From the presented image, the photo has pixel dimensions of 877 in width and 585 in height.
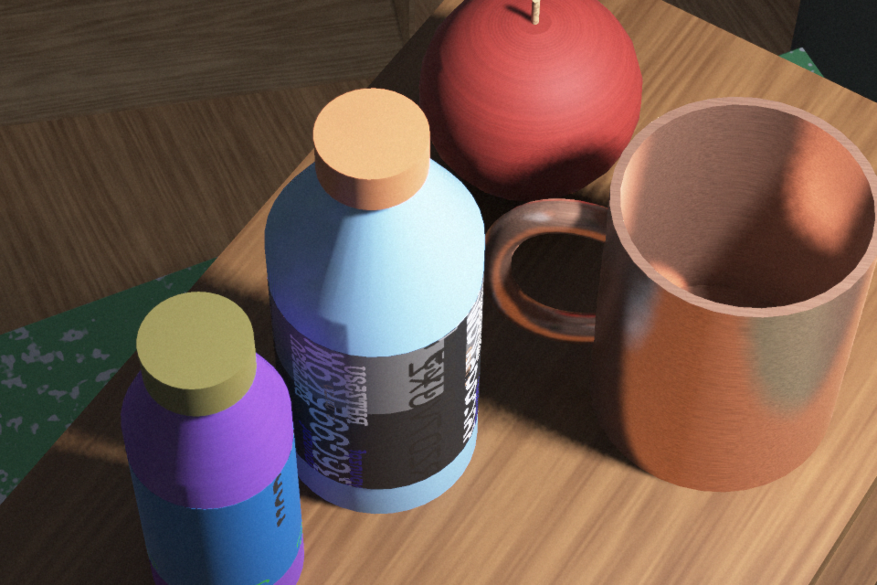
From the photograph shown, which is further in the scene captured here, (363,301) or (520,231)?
(520,231)

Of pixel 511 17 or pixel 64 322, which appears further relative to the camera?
pixel 64 322

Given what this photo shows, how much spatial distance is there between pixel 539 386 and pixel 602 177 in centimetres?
8.6

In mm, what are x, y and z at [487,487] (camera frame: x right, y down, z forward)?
(15, 60, 685)

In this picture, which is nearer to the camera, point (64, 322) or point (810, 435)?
point (810, 435)

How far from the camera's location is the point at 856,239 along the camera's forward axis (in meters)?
0.65

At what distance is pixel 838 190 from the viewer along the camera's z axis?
65.5 cm

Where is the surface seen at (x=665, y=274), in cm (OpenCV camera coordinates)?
(7.2, -0.6, 71.4)

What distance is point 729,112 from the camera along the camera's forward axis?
65.2 cm

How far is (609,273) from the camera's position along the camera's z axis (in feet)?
2.10

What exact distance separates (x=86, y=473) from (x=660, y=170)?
0.649 feet

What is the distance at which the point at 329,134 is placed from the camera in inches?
22.69

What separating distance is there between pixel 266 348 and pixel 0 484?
610mm

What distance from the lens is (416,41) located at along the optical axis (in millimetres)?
787

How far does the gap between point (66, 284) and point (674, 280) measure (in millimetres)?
1723

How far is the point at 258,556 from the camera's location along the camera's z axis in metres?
0.63

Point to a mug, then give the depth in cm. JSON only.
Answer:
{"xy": [723, 240], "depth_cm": 70.3}

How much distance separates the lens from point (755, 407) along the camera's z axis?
645 millimetres
